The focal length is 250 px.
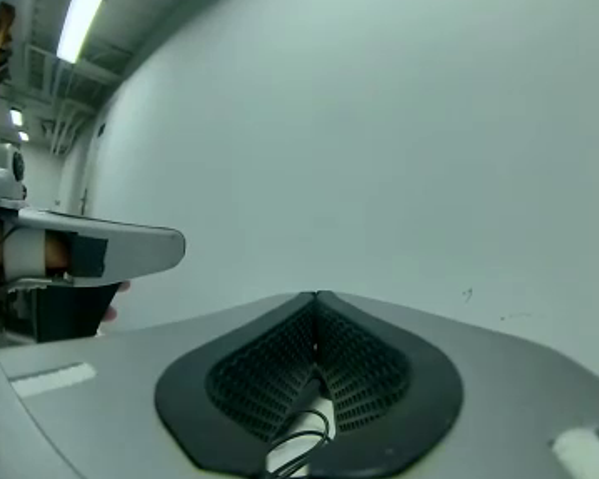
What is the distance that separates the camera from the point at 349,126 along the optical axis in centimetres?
46.6

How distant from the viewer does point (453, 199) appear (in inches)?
14.16

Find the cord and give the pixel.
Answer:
(286,468)

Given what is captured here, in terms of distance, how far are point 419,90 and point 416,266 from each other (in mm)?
316

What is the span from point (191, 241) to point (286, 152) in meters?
0.467

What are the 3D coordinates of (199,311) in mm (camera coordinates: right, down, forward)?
(-310, 232, 785)

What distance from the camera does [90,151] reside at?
2.488 metres

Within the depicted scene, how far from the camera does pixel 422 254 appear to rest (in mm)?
395

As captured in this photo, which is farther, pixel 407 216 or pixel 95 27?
pixel 95 27

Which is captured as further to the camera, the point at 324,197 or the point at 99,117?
the point at 99,117

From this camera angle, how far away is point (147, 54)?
5.002 feet

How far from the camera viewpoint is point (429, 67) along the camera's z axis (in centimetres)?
35.6

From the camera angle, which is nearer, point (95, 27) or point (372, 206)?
point (372, 206)

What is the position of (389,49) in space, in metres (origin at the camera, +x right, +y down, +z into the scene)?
(0.188, -0.384, 0.399)

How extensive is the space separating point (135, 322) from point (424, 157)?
1.374 m

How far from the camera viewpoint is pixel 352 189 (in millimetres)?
468

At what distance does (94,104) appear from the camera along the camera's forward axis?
278.9 centimetres

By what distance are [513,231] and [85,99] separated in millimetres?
4670
